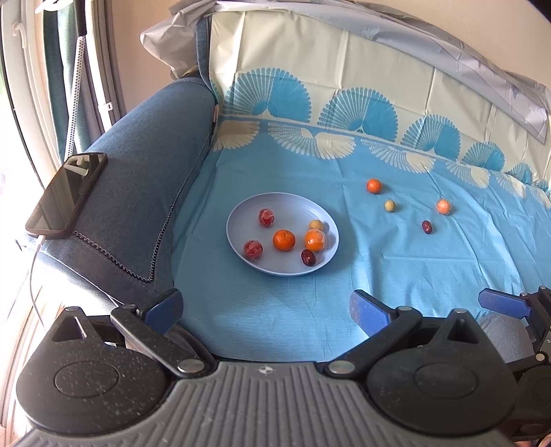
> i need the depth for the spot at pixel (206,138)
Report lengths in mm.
about 631 mm
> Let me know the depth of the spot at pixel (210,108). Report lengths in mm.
about 644 mm
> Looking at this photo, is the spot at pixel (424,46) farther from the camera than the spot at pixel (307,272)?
yes
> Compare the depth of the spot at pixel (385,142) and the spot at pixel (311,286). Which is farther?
the spot at pixel (385,142)
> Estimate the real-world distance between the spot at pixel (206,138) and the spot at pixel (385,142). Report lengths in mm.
about 571 mm
